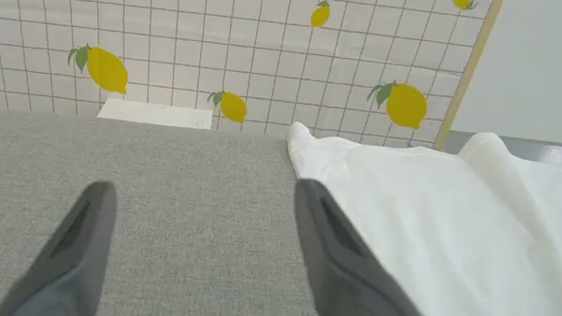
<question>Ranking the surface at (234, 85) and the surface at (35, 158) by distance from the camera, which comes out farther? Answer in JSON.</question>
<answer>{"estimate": "surface at (234, 85)"}</answer>
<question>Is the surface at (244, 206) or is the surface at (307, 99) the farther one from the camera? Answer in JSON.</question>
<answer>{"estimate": "surface at (307, 99)"}</answer>
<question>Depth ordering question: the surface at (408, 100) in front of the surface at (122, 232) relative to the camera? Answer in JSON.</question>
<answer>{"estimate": false}</answer>
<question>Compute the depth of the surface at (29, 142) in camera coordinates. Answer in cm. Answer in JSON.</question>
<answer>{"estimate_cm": 35.1}</answer>
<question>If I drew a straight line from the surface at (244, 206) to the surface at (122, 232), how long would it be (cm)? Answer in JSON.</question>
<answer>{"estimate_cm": 8.6}</answer>
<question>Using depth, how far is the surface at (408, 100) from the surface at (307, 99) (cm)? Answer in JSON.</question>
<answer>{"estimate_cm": 19.5}</answer>
